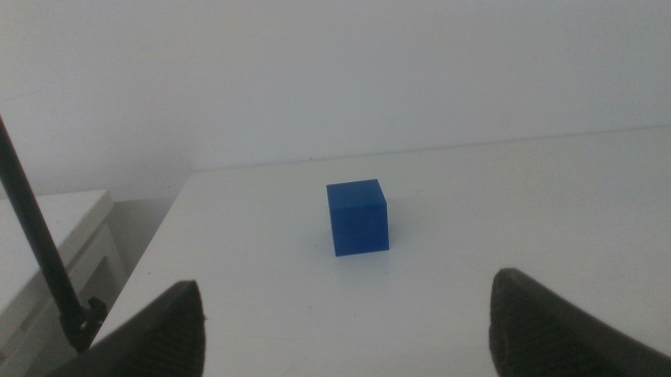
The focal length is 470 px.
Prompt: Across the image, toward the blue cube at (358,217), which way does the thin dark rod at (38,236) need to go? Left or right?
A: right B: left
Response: A: right

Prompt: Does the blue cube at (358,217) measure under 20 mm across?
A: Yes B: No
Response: B: No

